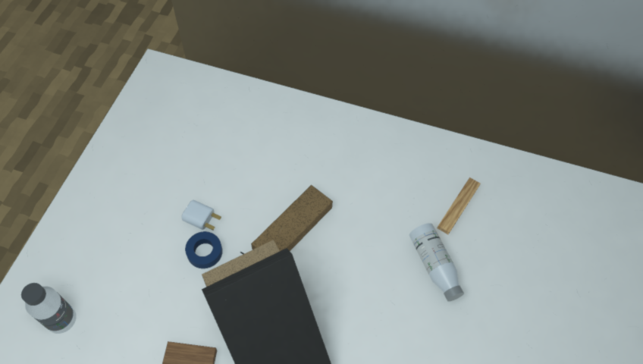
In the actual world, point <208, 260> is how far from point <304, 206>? ~7.3 inches
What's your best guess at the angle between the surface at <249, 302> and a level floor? ~53°
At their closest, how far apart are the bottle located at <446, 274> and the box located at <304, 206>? ~5.6 inches
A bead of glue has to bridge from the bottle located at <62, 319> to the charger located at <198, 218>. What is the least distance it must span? ~8.8 inches
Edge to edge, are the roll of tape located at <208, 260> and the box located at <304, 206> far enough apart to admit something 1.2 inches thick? Yes
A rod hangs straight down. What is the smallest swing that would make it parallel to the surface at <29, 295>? ~90°
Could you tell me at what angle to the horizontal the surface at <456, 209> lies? ~0°
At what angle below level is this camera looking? ~60°
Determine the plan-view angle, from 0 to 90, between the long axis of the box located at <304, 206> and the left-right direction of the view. ~49°
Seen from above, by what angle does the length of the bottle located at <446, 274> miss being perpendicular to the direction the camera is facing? ~69°
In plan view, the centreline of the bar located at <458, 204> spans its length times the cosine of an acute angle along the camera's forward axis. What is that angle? ~32°
